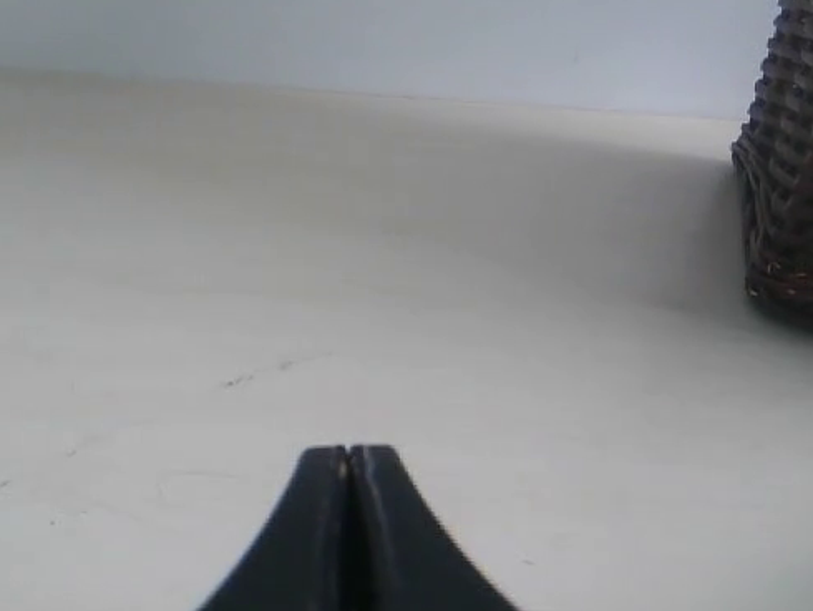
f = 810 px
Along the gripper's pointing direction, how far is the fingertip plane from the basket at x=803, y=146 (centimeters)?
Roughly 32.5 centimeters ahead of the tips.
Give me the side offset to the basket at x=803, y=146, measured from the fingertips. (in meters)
0.239 meters right.
